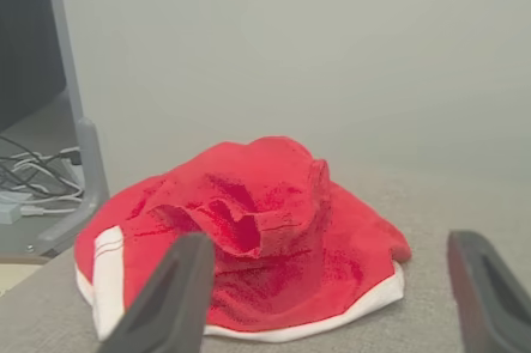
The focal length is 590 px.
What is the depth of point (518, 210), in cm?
43.7
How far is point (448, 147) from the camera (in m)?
0.798
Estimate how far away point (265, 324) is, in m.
0.299
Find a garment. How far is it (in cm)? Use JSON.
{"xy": [311, 250], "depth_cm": 32.9}
